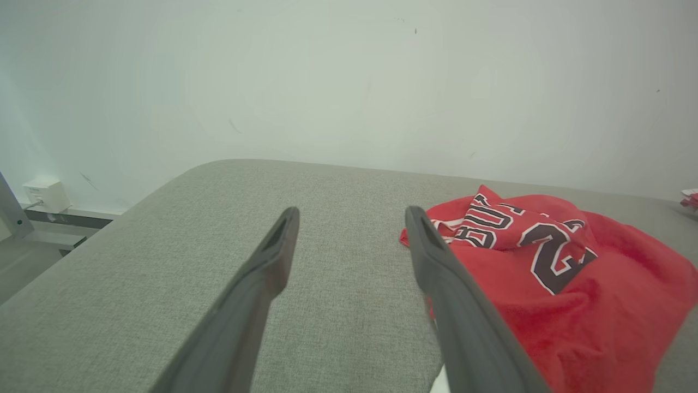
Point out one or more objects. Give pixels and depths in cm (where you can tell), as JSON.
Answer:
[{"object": "garment", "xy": [572, 283], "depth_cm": 21.2}, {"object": "white wall box", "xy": [46, 193]}]

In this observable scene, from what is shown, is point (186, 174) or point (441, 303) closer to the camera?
point (441, 303)

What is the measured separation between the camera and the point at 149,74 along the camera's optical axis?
57.8 centimetres

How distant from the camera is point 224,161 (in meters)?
0.502

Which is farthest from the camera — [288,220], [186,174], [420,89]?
[420,89]

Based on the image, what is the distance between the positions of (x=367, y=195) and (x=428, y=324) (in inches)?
8.12

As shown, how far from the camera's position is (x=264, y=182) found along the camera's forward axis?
15.95 inches

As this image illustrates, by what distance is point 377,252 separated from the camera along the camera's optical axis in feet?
0.922

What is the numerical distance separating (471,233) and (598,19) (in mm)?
627

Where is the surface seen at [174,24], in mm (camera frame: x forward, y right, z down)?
(533, -371, -387)

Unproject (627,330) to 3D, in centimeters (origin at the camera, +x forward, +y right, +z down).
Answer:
(17.8, 19.9, 8.8)

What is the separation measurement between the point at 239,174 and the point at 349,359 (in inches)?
13.45

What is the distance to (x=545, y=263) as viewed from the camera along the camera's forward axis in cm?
23.8

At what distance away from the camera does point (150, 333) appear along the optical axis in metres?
0.197

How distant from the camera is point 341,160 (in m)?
0.659

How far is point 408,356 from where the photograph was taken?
199 mm

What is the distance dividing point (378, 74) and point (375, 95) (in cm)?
4.2

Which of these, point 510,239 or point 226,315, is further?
point 510,239
